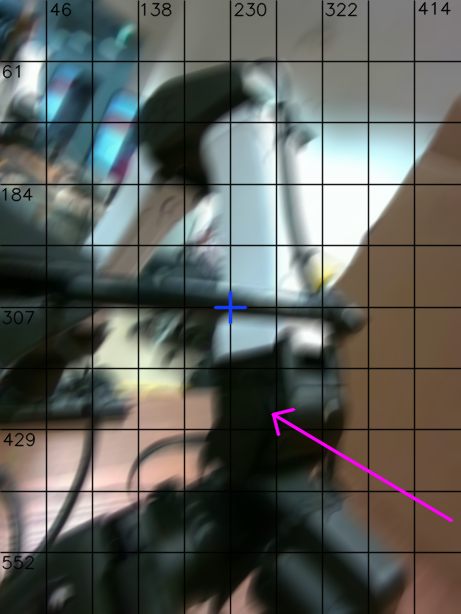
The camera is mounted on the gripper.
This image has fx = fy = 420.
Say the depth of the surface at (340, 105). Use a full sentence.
The surface at (340, 105) has a depth from the camera of 9.1 feet.
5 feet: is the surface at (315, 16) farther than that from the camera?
yes
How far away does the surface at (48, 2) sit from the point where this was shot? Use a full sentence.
In this image, the depth of the surface at (48, 2) is roughly 11.5 feet.
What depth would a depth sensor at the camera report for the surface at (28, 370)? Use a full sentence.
The surface at (28, 370) has a depth from the camera of 1.5 feet.
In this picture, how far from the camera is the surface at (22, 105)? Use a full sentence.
Along the camera's viewing axis, the surface at (22, 105) is 3.5 feet out.
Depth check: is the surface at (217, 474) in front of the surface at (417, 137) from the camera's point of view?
yes
